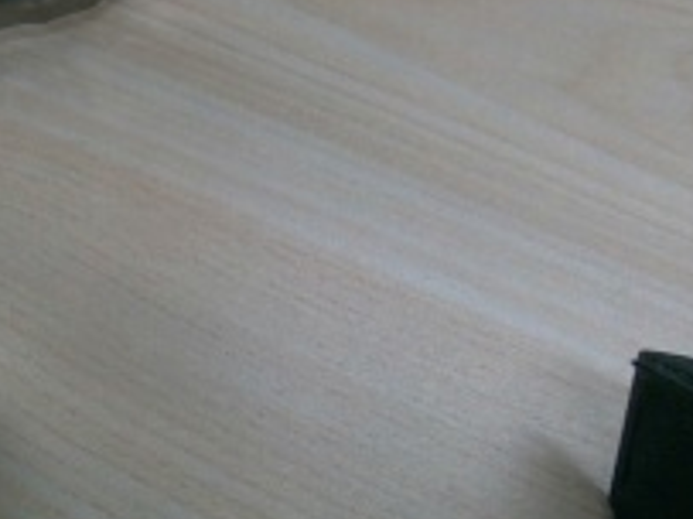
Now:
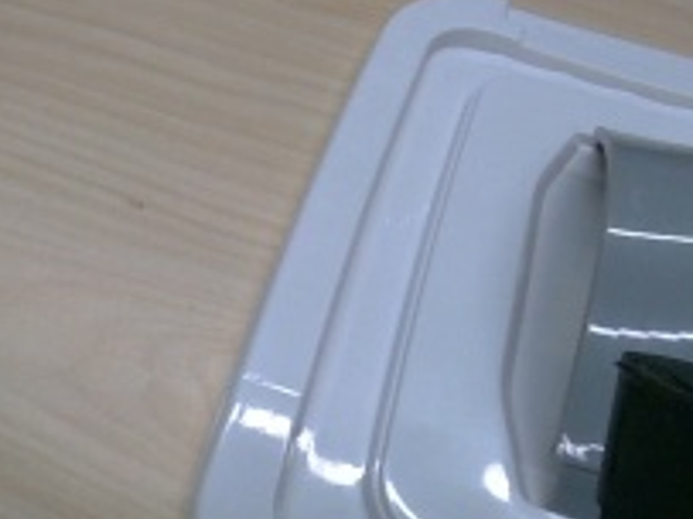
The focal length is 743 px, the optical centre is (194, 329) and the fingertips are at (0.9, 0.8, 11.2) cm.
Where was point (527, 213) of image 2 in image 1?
out of view
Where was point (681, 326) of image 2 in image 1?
out of view
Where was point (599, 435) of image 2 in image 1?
out of view
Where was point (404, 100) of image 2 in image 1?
out of view
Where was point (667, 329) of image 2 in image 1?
out of view
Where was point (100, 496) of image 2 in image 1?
[667, 238]
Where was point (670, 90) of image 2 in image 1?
out of view
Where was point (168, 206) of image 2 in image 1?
out of view
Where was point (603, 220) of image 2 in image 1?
out of view
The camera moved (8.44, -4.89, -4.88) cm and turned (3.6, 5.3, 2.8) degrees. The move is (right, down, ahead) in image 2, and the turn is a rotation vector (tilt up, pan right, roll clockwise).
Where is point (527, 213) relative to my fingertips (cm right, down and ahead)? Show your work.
Same point in image 1: out of view, so can't triangulate
Depth ≈ 21.4 cm
Right of the camera = (x − centre x) × depth ÷ focal length = (527 − 194) × 21.4 ÷ 743 = 9.6 cm
Down from the camera = (y − centre y) × depth ÷ focal length = (213 − 329) × 21.4 ÷ 743 = -3.3 cm
Offset = (right, down, depth) − fingertips = (9.6, -3.3, 21.4) − (0.9, 0.8, 11.2) = (8.7, -4.1, 10.2) cm
Between the fingers? no
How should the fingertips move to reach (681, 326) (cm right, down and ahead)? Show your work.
Same point in image 1: out of view, so can't triangulate
Depth ≈ 15.1 cm
Right of the camera = (x − centre x) × depth ÷ focal length = (681 − 194) × 15.1 ÷ 743 = 9.9 cm
Down from the camera = (y − centre y) × depth ÷ focal length = (326 − 329) × 15.1 ÷ 743 = -0.1 cm
Offset = (right, down, depth) − fingertips = (9.9, -0.1, 15.1) − (0.9, 0.8, 11.2) = (9.0, -0.9, 3.9) cm
Between the fingers? no
